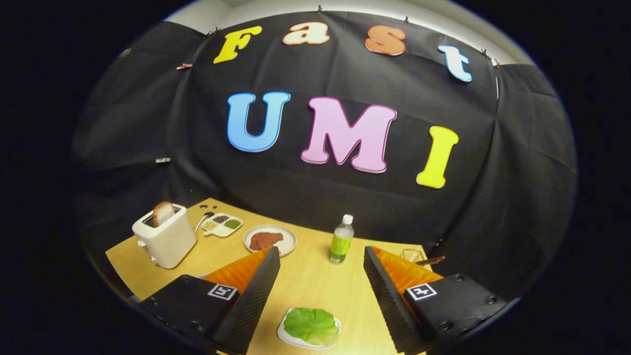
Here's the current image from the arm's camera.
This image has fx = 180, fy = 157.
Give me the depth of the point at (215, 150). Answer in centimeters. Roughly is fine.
64 cm
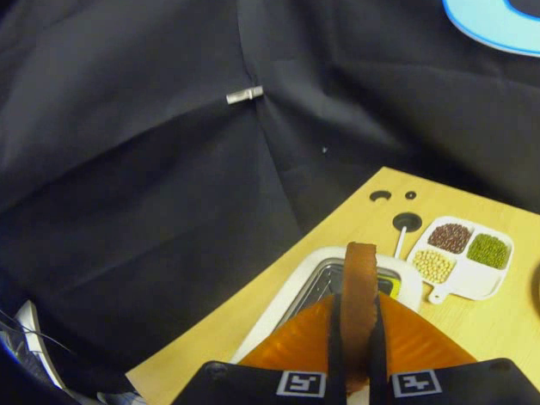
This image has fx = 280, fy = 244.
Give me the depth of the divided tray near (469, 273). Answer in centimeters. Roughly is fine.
33 cm
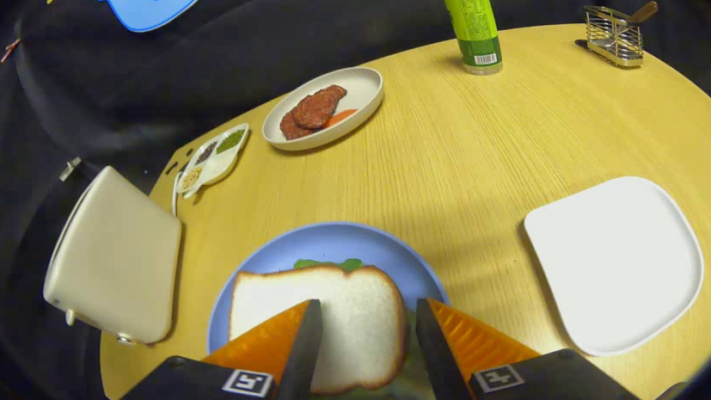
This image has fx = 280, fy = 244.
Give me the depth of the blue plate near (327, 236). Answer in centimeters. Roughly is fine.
23 cm
